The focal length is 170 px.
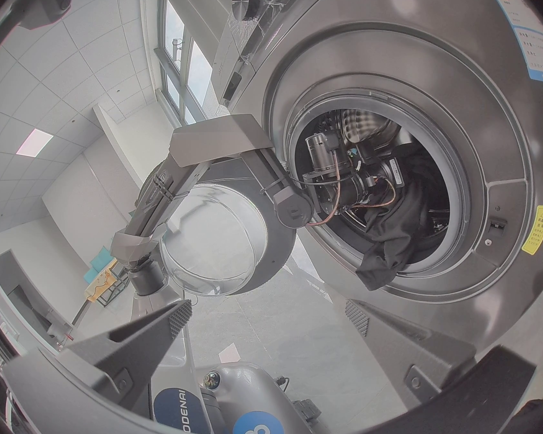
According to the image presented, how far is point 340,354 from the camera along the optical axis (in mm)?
406

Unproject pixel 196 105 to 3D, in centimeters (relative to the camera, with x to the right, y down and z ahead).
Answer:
(-112.3, -168.3, 210.9)

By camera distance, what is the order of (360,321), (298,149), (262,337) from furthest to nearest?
(262,337), (298,149), (360,321)

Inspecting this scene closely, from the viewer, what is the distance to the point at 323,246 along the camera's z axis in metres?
0.460

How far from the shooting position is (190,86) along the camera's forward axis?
1882 mm

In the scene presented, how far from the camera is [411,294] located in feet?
0.795

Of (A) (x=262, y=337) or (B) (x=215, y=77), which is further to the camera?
(A) (x=262, y=337)

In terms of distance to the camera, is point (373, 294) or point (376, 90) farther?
point (373, 294)

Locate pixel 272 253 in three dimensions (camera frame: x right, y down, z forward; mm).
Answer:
(3, 99, 443)

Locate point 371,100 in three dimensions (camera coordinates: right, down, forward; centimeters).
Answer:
(10.0, -11.6, 13.1)

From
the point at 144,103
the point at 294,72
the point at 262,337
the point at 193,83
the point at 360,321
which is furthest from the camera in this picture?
the point at 144,103

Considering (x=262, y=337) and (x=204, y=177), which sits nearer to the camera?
(x=204, y=177)

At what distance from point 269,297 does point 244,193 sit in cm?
56.6

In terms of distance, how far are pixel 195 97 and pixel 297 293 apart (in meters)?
2.789

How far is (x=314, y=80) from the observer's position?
0.171 metres

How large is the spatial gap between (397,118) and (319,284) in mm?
675

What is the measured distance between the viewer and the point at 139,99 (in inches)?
92.27

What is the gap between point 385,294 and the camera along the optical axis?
1.049 feet

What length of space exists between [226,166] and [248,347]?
678mm

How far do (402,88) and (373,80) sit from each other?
2.9 centimetres

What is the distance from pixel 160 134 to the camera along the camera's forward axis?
282.3cm

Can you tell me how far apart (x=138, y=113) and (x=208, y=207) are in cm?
402.8

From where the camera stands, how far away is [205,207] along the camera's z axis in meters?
0.381
